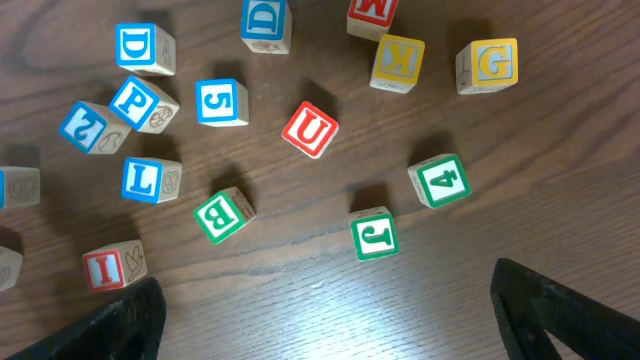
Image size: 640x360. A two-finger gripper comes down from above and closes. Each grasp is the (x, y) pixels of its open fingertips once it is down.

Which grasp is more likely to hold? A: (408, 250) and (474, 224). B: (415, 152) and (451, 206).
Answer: B

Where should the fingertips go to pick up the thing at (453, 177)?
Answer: [[400, 192], [467, 166]]

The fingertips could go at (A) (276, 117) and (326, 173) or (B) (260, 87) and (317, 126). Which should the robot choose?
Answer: A

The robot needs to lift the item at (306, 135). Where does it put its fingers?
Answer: [[285, 112], [341, 153]]

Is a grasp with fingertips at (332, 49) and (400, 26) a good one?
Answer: No

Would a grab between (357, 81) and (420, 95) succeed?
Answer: Yes

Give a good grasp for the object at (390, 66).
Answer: [[358, 77], [426, 55]]

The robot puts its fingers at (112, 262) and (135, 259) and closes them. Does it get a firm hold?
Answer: No

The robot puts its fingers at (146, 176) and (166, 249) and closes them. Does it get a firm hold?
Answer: No

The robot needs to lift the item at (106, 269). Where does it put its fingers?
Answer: [[127, 222], [142, 294]]

